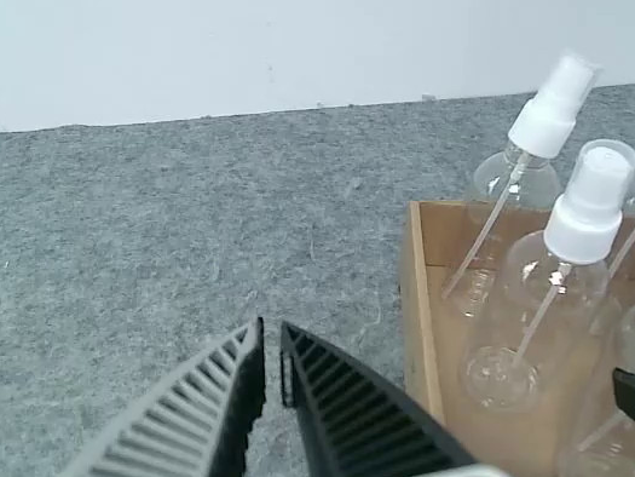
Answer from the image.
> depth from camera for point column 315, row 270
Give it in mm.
394 mm
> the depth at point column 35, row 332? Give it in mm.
352 mm
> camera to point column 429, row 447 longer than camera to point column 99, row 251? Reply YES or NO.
NO
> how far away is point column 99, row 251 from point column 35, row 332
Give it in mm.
73 mm
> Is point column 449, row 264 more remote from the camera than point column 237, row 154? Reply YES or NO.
NO
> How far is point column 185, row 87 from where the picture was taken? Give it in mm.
533 mm
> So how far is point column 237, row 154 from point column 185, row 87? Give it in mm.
105 mm
